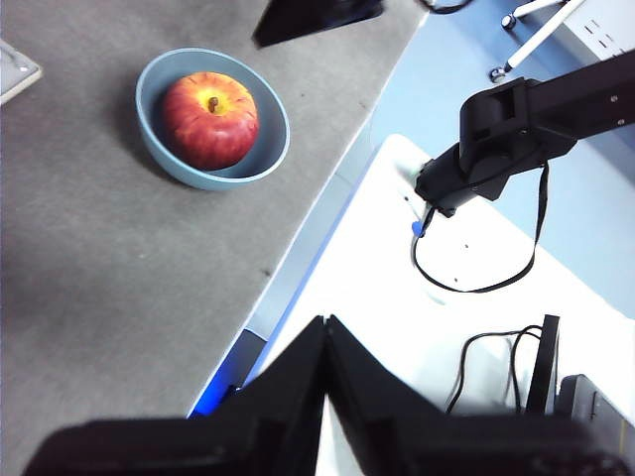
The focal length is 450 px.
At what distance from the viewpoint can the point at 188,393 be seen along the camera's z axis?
32.5 centimetres

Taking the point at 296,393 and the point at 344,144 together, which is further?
the point at 344,144

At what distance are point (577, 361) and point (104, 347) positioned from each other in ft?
1.707

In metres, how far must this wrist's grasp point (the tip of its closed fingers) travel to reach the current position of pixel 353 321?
0.295

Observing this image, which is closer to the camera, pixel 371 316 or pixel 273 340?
pixel 273 340

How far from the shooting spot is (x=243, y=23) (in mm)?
476

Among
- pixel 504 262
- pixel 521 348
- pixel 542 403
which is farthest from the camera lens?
pixel 504 262

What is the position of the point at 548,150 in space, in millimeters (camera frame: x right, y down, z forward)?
(187, -74, 380)

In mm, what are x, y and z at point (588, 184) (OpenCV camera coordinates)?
(1309, -267, 2249)

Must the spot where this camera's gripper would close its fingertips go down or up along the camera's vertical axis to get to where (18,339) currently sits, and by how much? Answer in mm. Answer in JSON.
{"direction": "down", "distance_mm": 35}

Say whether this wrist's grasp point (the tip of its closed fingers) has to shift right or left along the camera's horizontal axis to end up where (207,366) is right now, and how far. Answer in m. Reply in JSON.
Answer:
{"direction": "left", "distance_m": 0.089}

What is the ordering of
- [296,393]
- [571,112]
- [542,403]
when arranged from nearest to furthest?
[296,393] → [571,112] → [542,403]

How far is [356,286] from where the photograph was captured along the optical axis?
0.429m

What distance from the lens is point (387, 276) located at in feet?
1.478

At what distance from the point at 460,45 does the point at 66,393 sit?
2.233 m

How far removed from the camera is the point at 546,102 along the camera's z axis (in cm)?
35.7

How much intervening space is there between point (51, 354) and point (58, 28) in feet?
0.871

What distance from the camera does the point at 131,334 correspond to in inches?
12.64

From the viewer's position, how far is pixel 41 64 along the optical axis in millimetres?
356

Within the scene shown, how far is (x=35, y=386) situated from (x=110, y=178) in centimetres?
15.6

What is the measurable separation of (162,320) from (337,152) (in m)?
0.250

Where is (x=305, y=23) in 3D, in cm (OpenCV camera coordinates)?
(-1.5, -15.7, 33.0)

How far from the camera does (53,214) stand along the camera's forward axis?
0.323m

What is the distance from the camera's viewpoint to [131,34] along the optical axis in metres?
0.406

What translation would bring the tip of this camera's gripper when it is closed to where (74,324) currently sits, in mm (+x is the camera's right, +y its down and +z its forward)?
(-170, 29, 183)

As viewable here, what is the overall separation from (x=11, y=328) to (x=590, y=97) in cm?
43.2

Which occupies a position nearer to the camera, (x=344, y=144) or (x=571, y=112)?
(x=571, y=112)
